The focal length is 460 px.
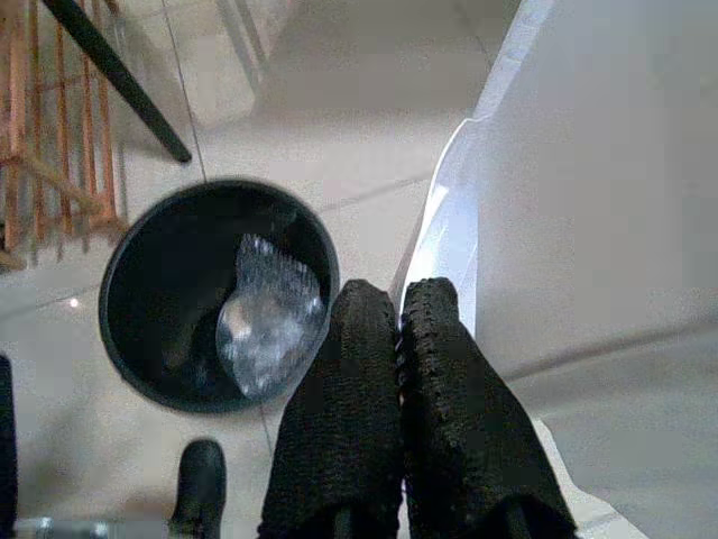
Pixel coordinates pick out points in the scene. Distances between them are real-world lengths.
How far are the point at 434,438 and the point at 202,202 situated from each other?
0.492 meters

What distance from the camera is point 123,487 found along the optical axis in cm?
63.5

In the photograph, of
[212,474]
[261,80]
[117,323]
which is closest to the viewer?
[117,323]

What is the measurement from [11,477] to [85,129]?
0.542 m

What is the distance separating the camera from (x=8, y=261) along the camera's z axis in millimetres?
709

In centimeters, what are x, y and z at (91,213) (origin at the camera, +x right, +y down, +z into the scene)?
(-38.7, -7.7, 64.3)

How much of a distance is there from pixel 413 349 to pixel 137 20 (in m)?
1.039

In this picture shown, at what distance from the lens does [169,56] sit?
842mm

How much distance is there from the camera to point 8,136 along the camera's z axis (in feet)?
1.650

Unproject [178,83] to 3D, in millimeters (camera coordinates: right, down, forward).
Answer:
(-335, -340, 824)

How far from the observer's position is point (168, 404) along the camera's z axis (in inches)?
16.49

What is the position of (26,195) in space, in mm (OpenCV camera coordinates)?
(-572, -123, 763)

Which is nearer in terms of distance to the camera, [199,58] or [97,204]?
[97,204]

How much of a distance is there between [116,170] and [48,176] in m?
0.234

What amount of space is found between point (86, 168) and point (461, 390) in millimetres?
794

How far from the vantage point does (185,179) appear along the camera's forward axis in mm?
767

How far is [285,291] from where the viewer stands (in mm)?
587

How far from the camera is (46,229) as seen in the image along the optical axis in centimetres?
74.9

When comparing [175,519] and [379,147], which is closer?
[175,519]

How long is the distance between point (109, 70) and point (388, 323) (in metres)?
0.647

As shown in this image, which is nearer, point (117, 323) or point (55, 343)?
point (117, 323)

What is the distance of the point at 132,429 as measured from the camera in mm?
658

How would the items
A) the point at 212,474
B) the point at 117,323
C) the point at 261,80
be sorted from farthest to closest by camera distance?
the point at 261,80
the point at 212,474
the point at 117,323
